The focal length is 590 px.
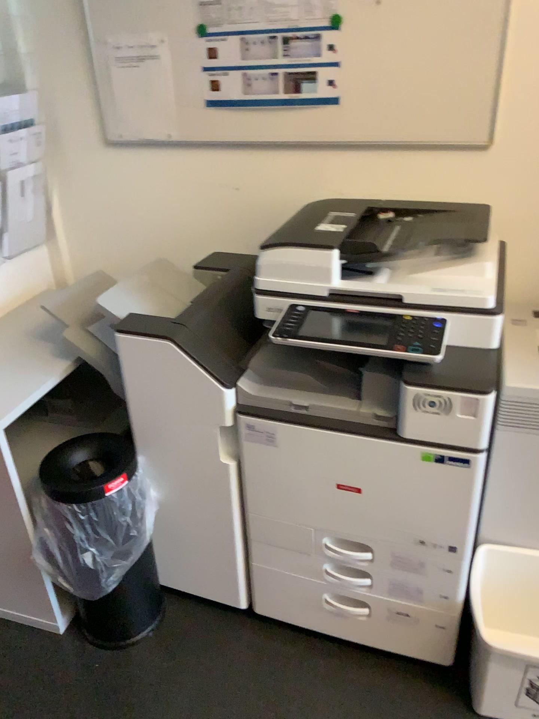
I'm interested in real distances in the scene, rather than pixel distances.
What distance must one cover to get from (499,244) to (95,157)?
1.34 metres

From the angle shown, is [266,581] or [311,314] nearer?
[311,314]

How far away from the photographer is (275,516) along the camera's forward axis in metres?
1.59

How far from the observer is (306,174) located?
183 centimetres

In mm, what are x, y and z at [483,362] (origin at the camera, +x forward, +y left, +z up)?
(1253, -452, -22)

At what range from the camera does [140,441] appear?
1.65 meters

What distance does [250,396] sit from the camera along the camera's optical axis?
1.47 meters

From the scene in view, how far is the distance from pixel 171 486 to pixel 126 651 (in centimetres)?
53

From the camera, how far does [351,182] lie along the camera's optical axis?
70.7 inches

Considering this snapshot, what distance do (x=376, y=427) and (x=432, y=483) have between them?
0.58ft

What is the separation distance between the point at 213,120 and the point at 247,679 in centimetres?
163

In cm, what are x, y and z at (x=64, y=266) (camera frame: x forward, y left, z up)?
(223, 76, 32)

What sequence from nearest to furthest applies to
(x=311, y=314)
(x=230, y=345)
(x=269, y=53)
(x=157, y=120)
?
(x=311, y=314), (x=230, y=345), (x=269, y=53), (x=157, y=120)

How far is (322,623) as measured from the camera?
1704 millimetres

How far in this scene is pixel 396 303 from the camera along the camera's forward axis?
4.53ft

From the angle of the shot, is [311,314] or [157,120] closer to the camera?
[311,314]

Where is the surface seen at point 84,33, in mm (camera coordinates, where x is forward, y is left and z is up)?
(1846, 571, 986)

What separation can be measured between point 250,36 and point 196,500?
4.30 feet

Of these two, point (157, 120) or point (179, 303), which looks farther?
point (157, 120)

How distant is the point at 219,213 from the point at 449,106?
2.55 feet

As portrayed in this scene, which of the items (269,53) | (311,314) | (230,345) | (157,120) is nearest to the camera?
(311,314)

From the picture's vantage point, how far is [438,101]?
161 cm

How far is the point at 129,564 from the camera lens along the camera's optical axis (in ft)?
5.38
